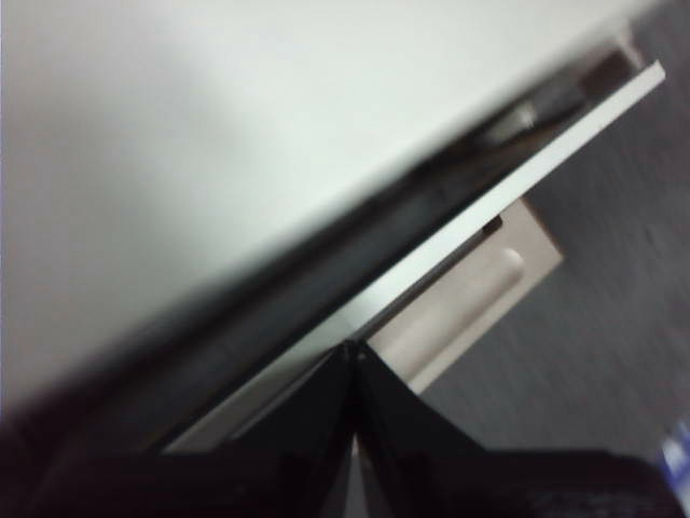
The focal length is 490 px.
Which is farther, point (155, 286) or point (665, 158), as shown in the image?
point (665, 158)

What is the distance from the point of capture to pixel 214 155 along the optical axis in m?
0.134

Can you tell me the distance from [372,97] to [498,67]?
4.5 centimetres

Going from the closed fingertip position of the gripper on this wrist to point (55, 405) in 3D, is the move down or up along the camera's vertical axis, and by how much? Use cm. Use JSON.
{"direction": "down", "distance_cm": 3.2}

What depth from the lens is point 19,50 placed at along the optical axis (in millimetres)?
122

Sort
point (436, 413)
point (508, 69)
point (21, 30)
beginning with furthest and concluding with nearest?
1. point (508, 69)
2. point (21, 30)
3. point (436, 413)

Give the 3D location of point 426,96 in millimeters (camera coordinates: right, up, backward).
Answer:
(23, 50, -151)

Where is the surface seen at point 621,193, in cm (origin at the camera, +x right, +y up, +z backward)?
(22.1, 5.4, -40.6)

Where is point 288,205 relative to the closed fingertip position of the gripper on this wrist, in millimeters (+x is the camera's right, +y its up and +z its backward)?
(-20, 45, -18)

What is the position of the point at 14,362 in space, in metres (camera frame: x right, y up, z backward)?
(-0.086, -0.026, -0.124)

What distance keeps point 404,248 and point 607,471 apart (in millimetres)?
91

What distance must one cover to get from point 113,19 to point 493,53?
0.365 feet

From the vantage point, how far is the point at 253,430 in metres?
0.086

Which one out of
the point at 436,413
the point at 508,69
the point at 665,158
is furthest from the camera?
the point at 665,158

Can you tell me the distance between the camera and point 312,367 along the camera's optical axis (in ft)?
0.406

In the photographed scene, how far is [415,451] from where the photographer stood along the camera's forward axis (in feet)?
0.256

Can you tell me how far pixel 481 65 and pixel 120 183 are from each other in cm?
11.3

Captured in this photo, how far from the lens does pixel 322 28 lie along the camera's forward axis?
0.467ft

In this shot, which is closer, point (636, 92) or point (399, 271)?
point (399, 271)

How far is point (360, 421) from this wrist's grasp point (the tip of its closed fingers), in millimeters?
12

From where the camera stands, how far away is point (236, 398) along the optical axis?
0.388ft

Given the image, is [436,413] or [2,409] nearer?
[436,413]

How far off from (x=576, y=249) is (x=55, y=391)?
0.362m

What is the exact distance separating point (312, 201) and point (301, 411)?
0.225ft

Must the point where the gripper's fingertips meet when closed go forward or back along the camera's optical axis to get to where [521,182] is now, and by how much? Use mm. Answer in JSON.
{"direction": "forward", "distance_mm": 25}

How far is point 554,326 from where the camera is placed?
0.365 meters

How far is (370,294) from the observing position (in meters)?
0.129
